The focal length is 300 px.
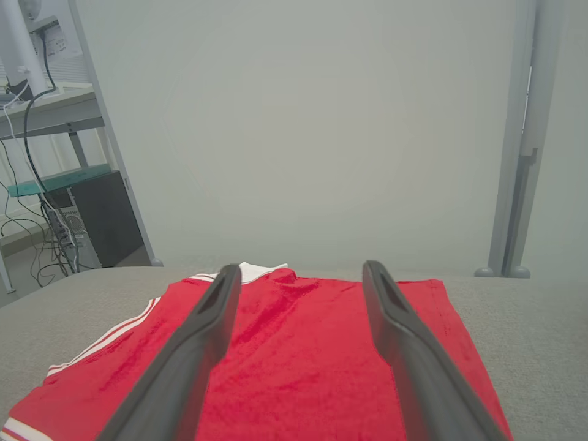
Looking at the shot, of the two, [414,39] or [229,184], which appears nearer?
[414,39]

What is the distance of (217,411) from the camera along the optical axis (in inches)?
9.42

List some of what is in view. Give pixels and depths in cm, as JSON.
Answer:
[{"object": "garment", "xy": [298, 348], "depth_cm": 29.8}]

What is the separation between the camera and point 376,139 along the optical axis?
2.168ft

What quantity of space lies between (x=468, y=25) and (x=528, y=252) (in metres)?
0.470

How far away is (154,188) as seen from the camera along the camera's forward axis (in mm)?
880

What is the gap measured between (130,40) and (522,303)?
3.078ft

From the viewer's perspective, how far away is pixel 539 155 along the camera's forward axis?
1.903ft

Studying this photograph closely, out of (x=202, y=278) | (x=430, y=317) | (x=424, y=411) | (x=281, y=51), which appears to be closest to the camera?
(x=424, y=411)

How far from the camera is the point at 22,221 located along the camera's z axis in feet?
7.258

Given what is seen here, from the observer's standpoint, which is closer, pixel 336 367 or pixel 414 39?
pixel 336 367

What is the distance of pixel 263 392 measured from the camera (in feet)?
0.826

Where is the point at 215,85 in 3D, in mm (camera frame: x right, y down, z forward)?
(-183, -310, 725)

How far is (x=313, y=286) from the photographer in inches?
16.25

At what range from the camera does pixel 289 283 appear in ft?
1.351

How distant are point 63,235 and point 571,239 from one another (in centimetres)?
186.0

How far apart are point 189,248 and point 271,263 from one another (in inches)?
10.44

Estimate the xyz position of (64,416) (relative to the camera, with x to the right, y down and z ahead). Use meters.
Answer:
(-0.195, 0.166, 0.239)
